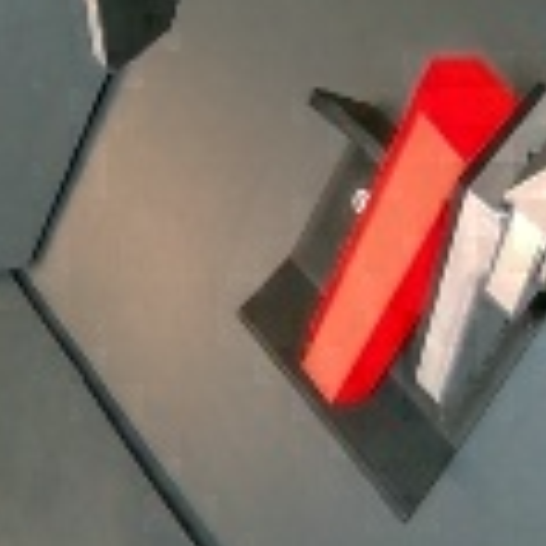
Can you tell if the point at (99, 372) is more than 20 centimetres away from the camera? yes
the point at (446, 76) further from lens than the point at (16, 2) no
How much extra depth does the point at (469, 492) have over the point at (395, 247) (cm)? 8.6
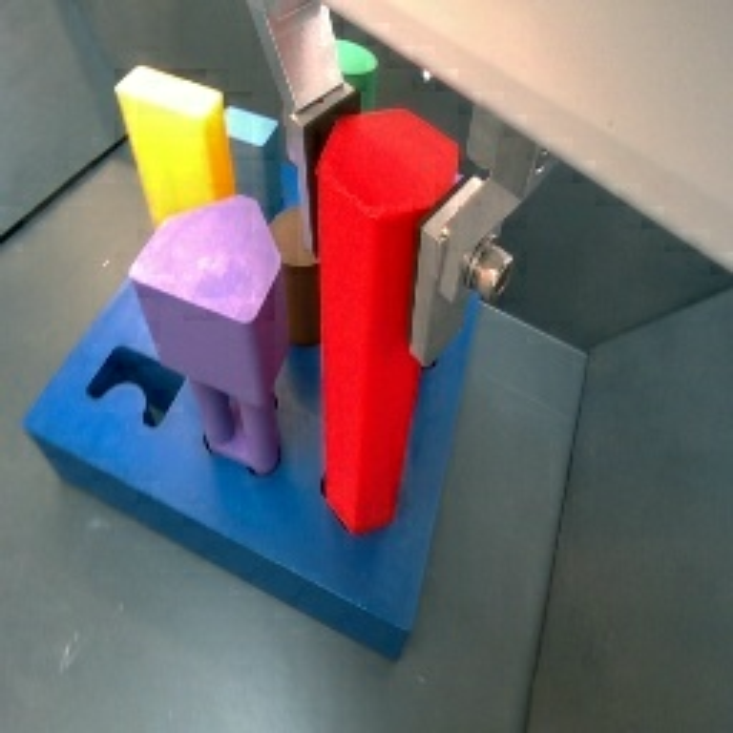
Can you tell if the point at (596, 599) is more than 10 centimetres away from the camera? yes
the point at (554, 187) further from lens than the point at (104, 390) yes
How much extra depth does the point at (339, 430) have over the point at (336, 95) (cm)? 4.1
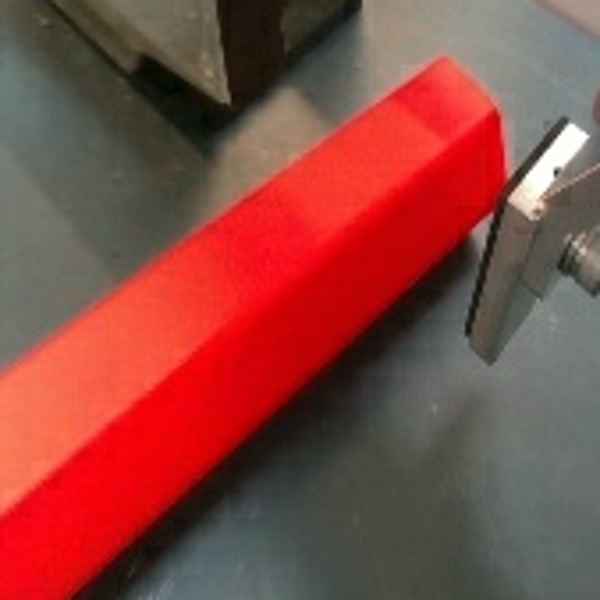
Can you tell if the point at (5, 97) is more than 9 centimetres away from the camera? yes
the point at (97, 76) further from lens than the point at (90, 484) yes
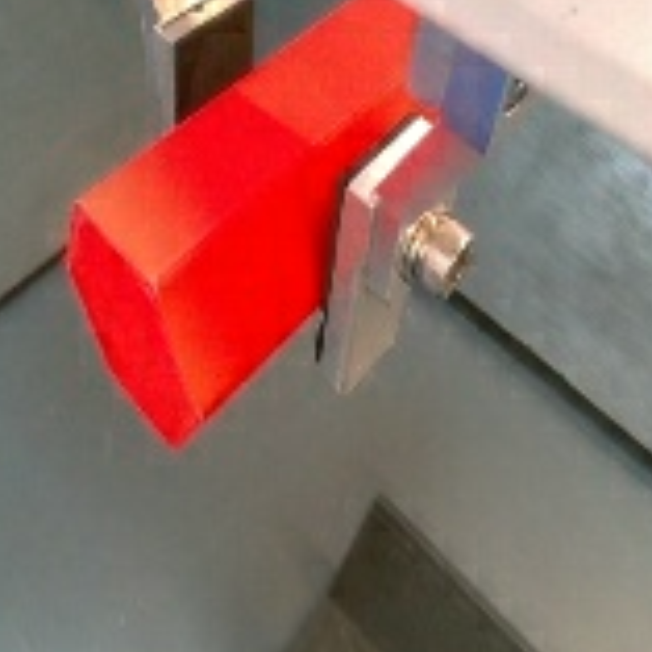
Can you tell if the point at (504, 367) is more than 60 centimetres away from the camera? no
the point at (213, 263) further from lens than the point at (26, 22) no
